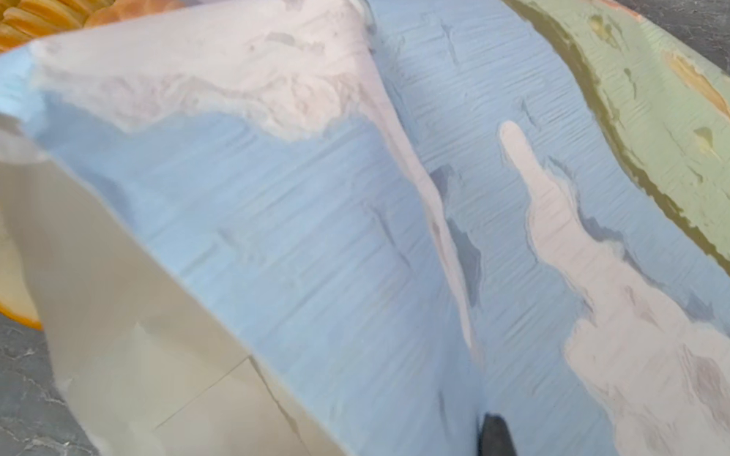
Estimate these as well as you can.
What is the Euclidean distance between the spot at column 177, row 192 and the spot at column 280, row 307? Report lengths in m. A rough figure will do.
0.02 metres
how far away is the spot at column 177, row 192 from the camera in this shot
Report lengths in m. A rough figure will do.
0.08 metres
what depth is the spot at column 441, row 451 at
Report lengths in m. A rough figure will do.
0.08 metres
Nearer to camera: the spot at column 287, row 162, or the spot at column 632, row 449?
the spot at column 287, row 162
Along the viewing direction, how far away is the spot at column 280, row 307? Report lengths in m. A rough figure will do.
0.08 metres
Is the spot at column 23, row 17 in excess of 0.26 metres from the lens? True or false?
true
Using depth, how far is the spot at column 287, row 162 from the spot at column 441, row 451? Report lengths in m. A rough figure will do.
0.05 metres
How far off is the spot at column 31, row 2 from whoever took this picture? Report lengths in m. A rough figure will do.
0.45 metres
